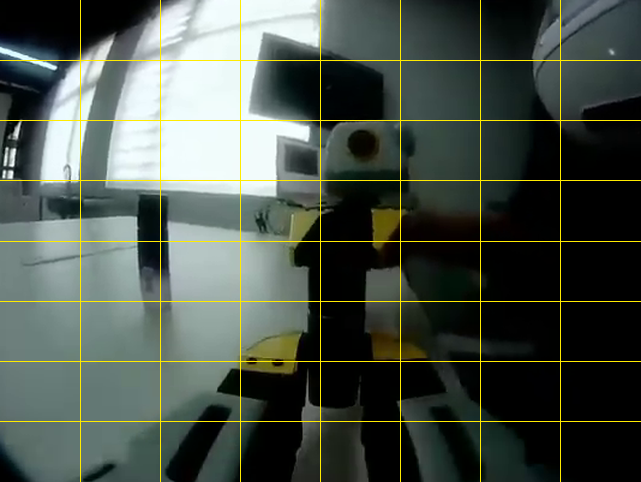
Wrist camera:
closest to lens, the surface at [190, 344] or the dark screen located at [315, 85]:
the surface at [190, 344]
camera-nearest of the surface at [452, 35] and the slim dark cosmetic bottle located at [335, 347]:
the slim dark cosmetic bottle located at [335, 347]
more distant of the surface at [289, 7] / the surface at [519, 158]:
the surface at [289, 7]
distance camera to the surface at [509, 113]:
964 millimetres
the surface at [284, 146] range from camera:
956 millimetres
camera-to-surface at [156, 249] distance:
223 millimetres
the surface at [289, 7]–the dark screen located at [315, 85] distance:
965 millimetres
